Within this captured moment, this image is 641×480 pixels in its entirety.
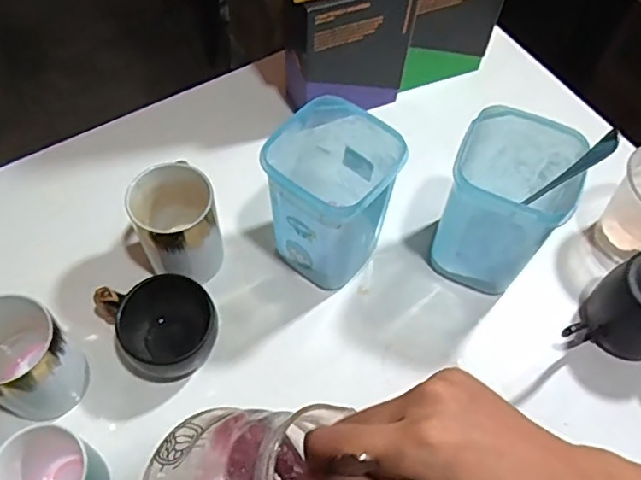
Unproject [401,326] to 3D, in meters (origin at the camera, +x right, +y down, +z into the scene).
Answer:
(0.075, 0.081, 0.552)

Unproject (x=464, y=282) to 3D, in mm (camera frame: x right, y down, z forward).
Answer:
(137, 40, 564)

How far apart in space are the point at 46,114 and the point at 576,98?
1.741 m

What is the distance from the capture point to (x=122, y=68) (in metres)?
2.052

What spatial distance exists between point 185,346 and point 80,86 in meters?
1.748

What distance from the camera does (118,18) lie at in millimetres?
2130

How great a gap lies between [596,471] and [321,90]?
0.458 m

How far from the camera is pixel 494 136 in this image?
1.717 feet

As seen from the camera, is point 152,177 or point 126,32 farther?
point 126,32

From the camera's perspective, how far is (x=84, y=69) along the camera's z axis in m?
2.042

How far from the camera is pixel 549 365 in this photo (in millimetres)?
543

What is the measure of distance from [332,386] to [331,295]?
0.285 feet

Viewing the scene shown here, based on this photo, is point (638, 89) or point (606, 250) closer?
point (606, 250)

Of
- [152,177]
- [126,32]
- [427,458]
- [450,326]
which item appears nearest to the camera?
[427,458]

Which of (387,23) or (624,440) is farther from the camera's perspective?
(387,23)

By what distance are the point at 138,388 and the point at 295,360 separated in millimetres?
139

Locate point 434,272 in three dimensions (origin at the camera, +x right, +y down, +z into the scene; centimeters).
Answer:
(11.1, 3.1, 57.8)

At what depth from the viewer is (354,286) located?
1.852ft

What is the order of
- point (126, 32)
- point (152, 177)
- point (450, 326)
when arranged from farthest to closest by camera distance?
point (126, 32)
point (450, 326)
point (152, 177)

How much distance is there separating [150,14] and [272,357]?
76.42 inches

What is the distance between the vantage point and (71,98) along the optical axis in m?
1.986

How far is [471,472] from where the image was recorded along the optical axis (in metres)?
0.230

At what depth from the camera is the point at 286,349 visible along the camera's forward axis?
21.00 inches
